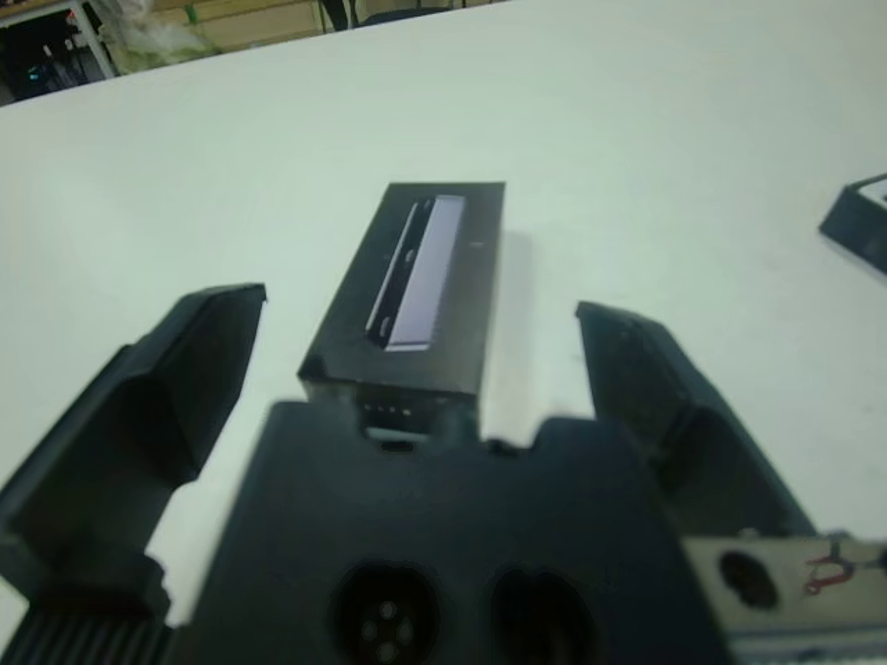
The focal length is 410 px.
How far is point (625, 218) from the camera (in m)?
0.197
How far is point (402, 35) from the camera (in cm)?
47.8
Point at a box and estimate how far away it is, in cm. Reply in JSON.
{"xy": [398, 347], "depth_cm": 12.7}
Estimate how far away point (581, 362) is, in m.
0.145
